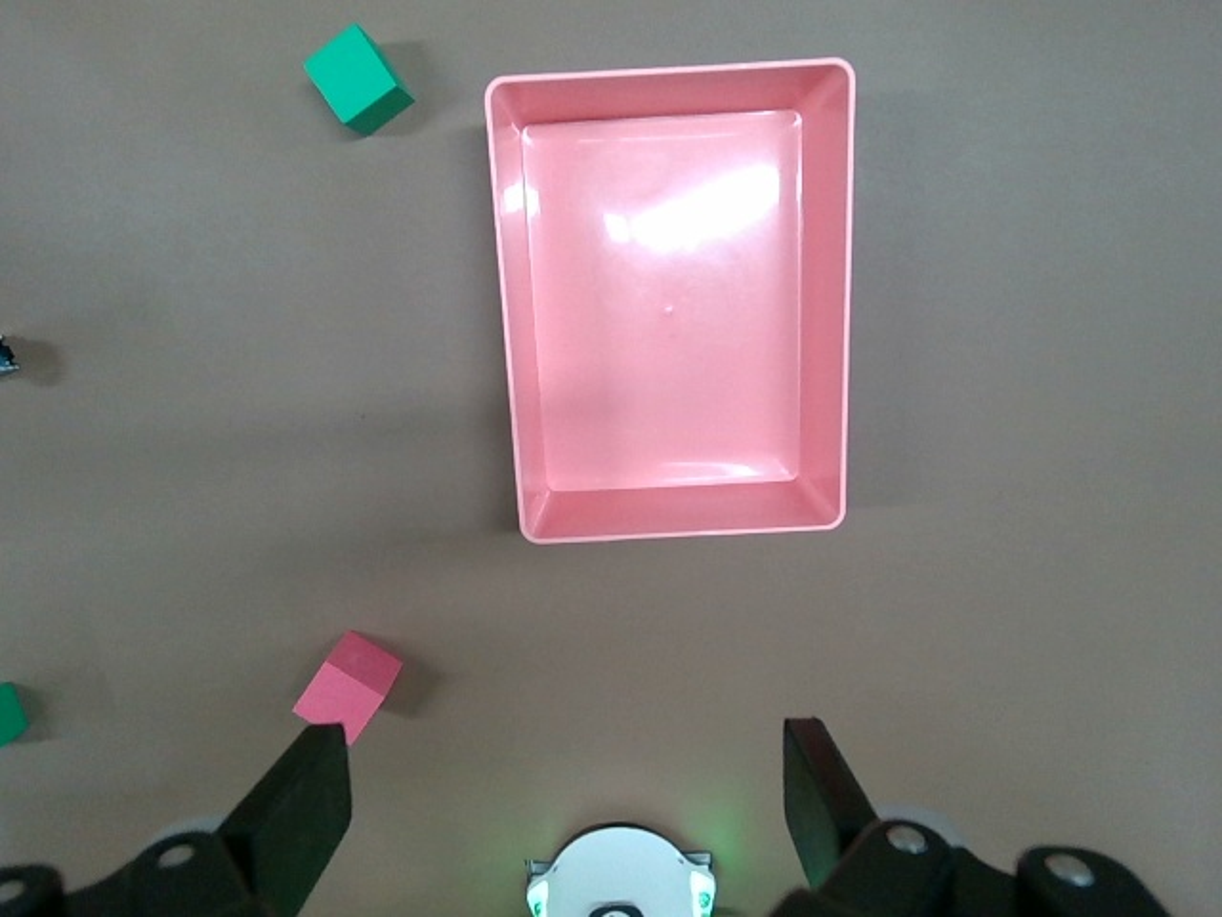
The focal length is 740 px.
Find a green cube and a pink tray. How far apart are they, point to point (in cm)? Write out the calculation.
Green cube: at (350, 71), depth ~ 52.0 cm
Pink tray: at (676, 201), depth ~ 58.5 cm
Difference in the image plane ~ 24.7 cm
Depth difference = 58.5 - 52.0 = 6.5 cm
Straight-line distance = sqrt(difference in the image plane**2 + depth difference**2) = sqrt(24.7**2 + 6.5**2) = 25.5 cm
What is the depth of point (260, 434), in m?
0.64
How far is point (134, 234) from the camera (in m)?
0.59
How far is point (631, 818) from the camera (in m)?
0.73
